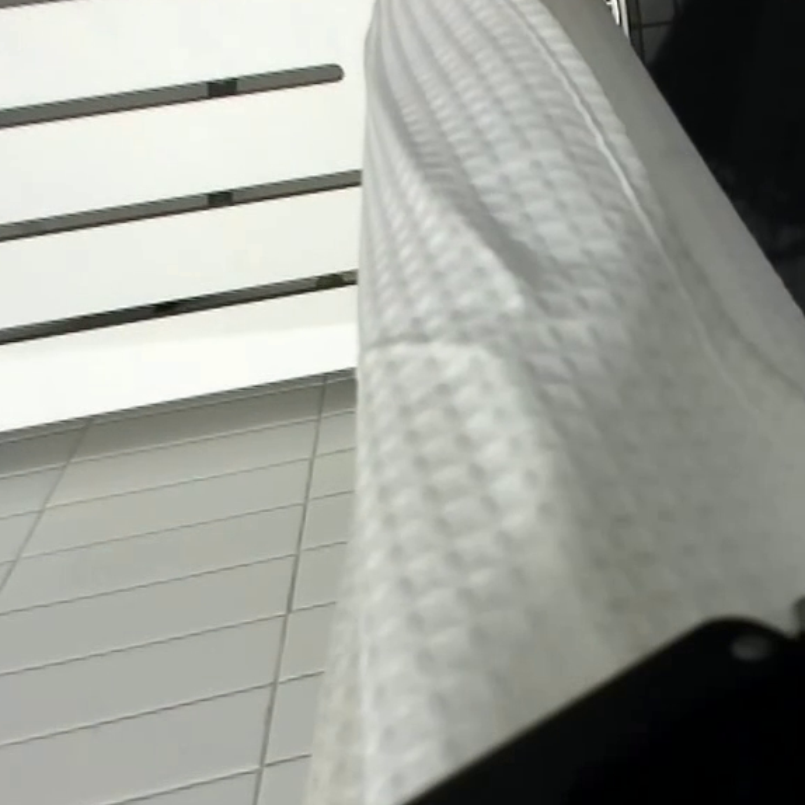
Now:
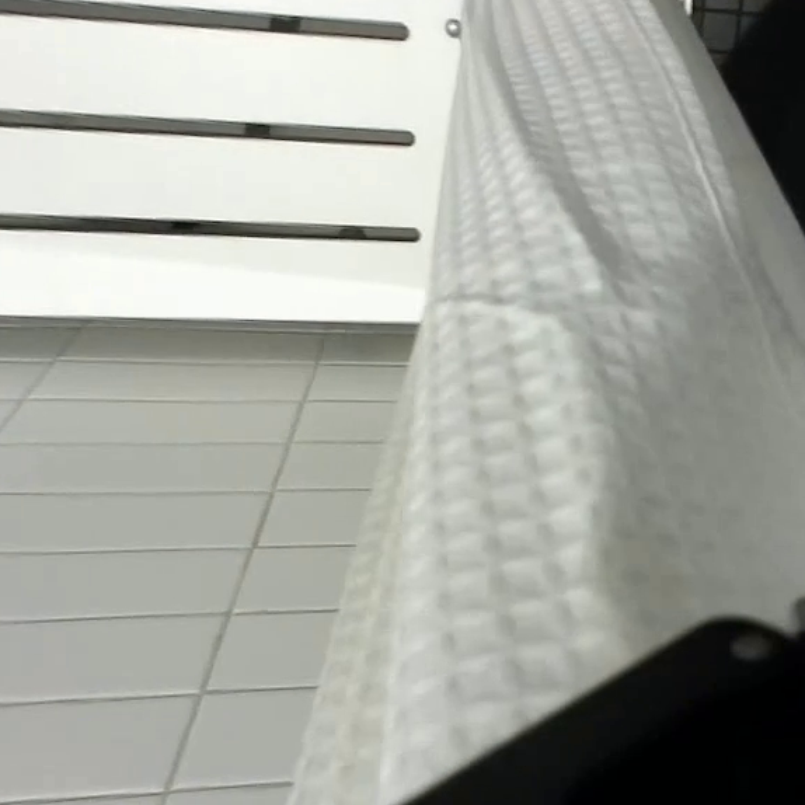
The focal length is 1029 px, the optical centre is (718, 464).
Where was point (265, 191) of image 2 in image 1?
[234, 257]
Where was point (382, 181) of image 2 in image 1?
[345, 225]
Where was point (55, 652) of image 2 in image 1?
[117, 751]
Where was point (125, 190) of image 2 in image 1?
[98, 284]
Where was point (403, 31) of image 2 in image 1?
[337, 71]
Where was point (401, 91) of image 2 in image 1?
[347, 131]
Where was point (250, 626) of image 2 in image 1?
[299, 690]
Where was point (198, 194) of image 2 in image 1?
[170, 273]
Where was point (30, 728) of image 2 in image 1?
out of view
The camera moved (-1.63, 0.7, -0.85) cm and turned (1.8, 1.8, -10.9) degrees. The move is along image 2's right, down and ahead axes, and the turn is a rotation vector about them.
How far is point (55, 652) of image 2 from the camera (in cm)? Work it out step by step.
In image 1: (117, 751)
Lens distortion: small
With the camera's turn undone = (117, 751) rotated by (-1.8, -1.8, 10.9) degrees = (20, 666)
Shift in x = 20 - 55 = -35 px
Pixels from centre = 20 - 718 = -698 px
Depth = (focal length × move right - pixels from centre × move ahead) / shift = (1029 × (-1.63) - (-698) × (-0.85)) / (-35) = (-1677.27 - 593.3) / (-35) = -2270.57 / (-35) = 64.9 cm
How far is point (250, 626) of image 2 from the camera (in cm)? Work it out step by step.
In image 1: (299, 690)
Lens distortion: small
With the camera's turn undone = (299, 690) rotated by (-1.8, -1.8, 10.9) degrees = (219, 639)
Shift in x = 219 - 250 = -31 px
Pixels from centre = 219 - 718 = -499 px
Depth = (focal length × move right - pixels from centre × move ahead) / shift = (1029 × (-1.63) - (-499) × (-0.85)) / (-31) = (-1677.27 - 424.15) / (-31) = -2101.42 / (-31) = 67.8 cm
